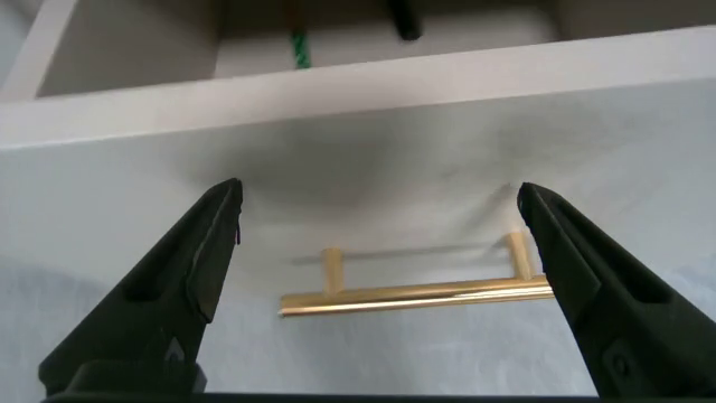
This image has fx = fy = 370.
Input: Using depth, how far is the surface at (45, 344) from the surface at (73, 318) (m)?
Output: approx 0.07 metres
Input: hey which is further back, the surface at (75, 72) or the surface at (73, 318)
Output: The more distant is the surface at (73, 318).
Input: For this image, is the camera closer to the surface at (86, 78) or not, when compared with the surface at (45, 344)? Yes or no?
Output: Yes.
